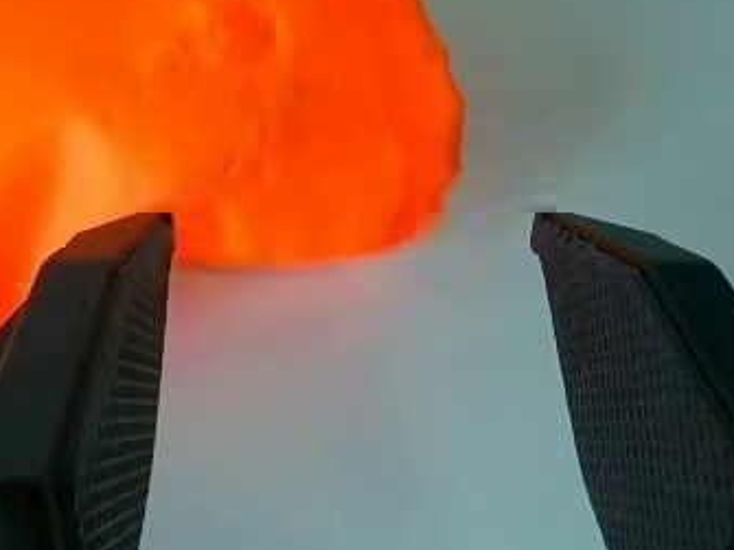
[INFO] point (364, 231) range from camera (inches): 6.6
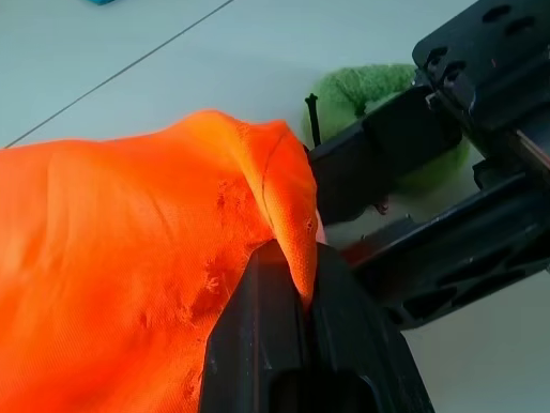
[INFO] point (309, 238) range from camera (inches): 3.2
